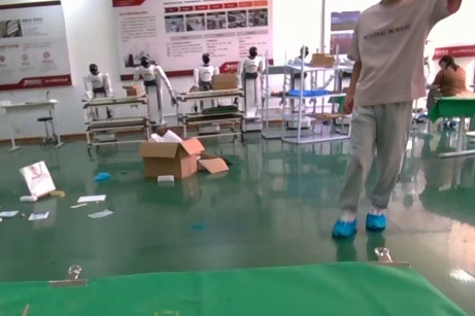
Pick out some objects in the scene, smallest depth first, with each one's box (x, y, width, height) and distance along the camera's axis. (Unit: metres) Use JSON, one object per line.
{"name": "small cardboard scrap", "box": [20, 161, 36, 38], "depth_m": 4.009}
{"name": "white desk", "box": [0, 99, 64, 53], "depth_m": 6.921}
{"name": "white humanoid robot", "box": [83, 64, 31, 55], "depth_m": 6.966}
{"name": "white humanoid robot", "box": [133, 56, 43, 69], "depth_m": 6.971}
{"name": "white humanoid robot", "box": [238, 46, 28, 74], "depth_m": 6.982}
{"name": "white humanoid robot", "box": [194, 52, 25, 58], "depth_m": 6.995}

